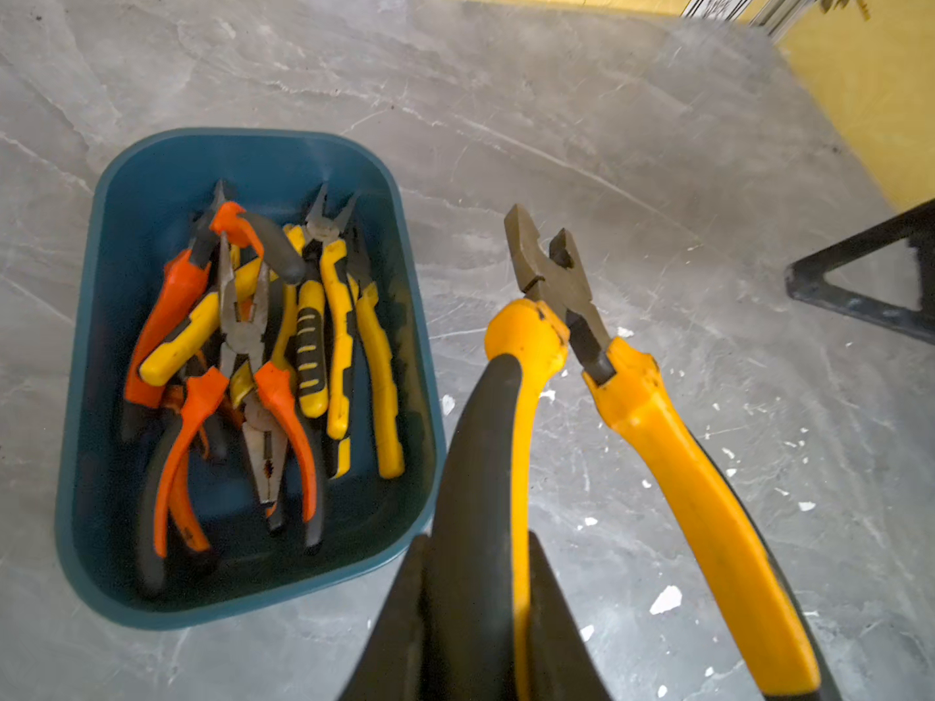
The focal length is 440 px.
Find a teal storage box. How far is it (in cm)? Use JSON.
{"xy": [156, 183], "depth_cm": 26.8}
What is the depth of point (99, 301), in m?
0.216
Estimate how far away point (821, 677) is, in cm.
10.0
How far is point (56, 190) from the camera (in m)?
0.293
